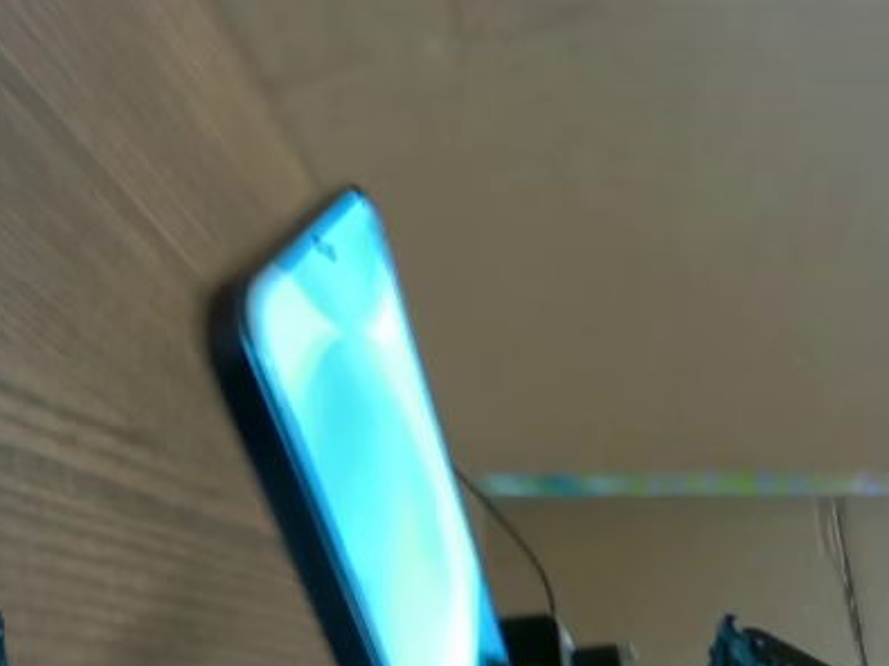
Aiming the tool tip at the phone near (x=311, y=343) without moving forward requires 7 mm left and 32 mm up.
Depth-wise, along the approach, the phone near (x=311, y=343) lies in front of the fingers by 29 mm.
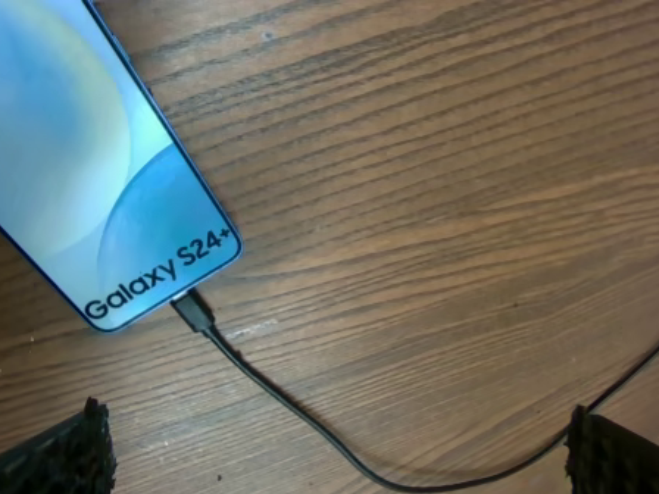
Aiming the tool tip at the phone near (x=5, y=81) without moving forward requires 114 mm left and 58 mm up.
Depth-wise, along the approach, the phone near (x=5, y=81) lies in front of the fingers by 101 mm.
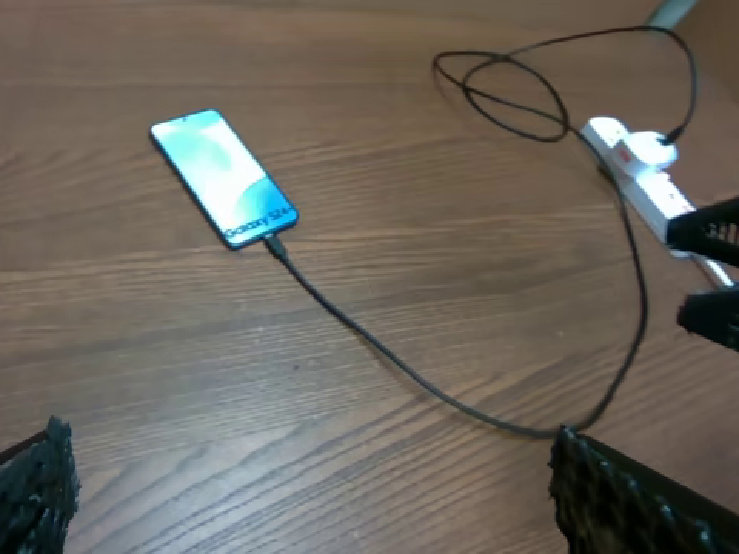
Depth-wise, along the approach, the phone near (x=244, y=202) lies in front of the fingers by 366 mm.
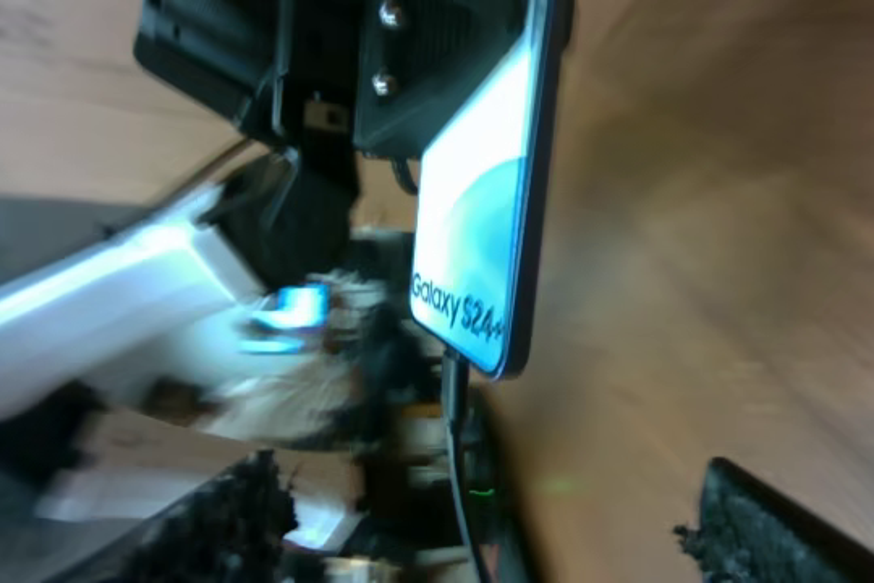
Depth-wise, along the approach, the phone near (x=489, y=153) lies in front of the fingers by 63 mm.
